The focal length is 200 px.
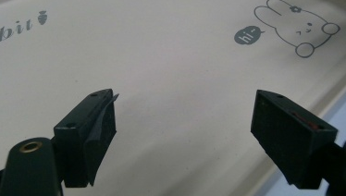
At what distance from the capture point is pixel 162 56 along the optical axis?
168mm

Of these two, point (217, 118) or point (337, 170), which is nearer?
point (337, 170)

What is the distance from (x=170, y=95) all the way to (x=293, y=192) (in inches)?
3.86

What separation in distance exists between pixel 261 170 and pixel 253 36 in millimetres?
121

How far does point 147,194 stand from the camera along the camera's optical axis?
0.116 meters

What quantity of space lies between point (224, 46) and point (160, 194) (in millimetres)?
130

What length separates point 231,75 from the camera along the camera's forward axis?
0.536ft

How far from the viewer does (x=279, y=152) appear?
0.083 metres

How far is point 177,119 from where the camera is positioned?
141 mm

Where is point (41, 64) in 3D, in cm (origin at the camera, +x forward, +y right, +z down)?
(15.6, -10.6, -2.7)

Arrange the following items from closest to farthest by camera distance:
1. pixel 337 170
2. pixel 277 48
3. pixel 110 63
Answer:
pixel 337 170 → pixel 110 63 → pixel 277 48

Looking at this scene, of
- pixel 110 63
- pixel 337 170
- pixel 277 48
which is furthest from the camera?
pixel 277 48

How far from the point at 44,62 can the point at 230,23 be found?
0.556 ft

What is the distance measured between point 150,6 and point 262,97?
6.17 inches

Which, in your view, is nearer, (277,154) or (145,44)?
(277,154)

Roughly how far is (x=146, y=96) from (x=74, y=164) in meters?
0.087

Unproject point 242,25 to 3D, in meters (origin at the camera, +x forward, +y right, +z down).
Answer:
(0.194, 0.066, -0.070)

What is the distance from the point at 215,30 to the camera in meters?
0.189

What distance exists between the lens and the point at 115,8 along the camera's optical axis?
0.196 metres

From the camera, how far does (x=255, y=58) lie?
174 mm

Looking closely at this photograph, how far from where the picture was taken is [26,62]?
156 millimetres

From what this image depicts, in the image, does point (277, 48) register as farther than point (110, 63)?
Yes

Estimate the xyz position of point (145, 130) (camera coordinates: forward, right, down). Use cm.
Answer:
(13.6, -1.9, 2.1)
